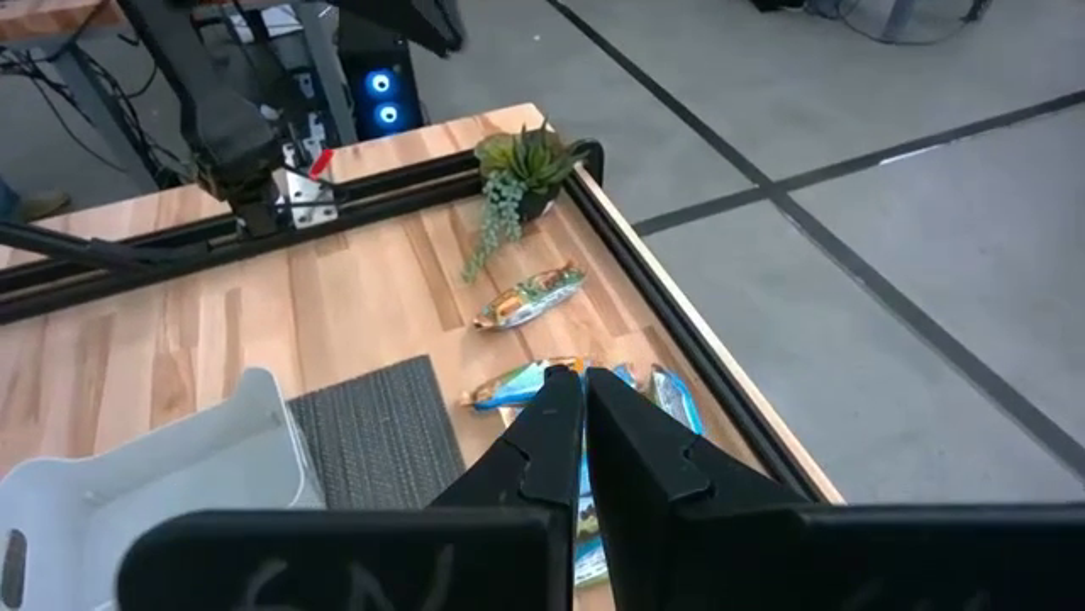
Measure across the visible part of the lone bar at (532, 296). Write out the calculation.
Physical size: about 12.6 cm
Edges: (478, 329), (579, 269)
Size in pixels = sqrt((579 - 478)^2 + (329 - 269)^2) = 117 px
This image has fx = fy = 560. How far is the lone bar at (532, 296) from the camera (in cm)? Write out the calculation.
Depth = focal length * physical size / size in pixels = 560 * 12.6 / 117 = 60.3 cm
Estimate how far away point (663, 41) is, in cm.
284.4
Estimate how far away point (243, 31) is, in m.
2.546
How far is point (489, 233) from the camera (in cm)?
63.6
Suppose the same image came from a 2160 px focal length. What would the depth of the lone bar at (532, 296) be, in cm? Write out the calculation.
Depth = focal length * physical size / size in pixels = 2160 * 12.6 / 117 = 232.6 cm
